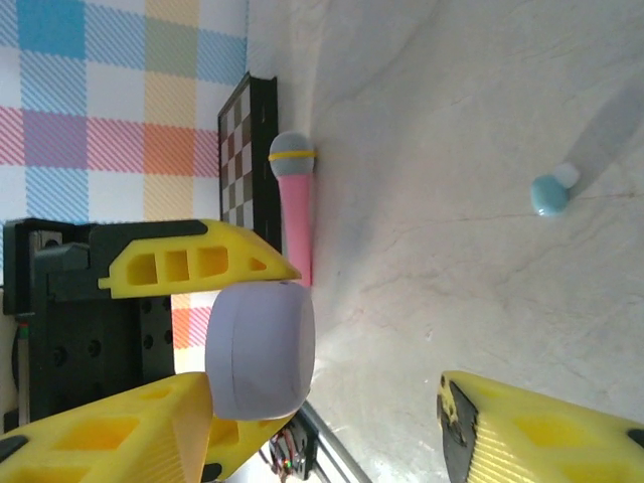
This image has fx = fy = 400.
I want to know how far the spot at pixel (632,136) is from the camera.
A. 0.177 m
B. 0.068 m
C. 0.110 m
A. 0.177 m
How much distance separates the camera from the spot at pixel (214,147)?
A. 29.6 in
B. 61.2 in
A. 29.6 in
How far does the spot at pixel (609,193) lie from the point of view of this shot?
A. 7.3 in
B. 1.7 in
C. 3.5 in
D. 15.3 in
A. 7.3 in
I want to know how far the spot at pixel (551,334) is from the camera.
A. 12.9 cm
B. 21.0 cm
B. 21.0 cm
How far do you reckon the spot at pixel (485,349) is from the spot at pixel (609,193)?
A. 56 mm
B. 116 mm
B. 116 mm
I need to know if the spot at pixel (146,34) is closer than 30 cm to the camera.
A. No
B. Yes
A. No
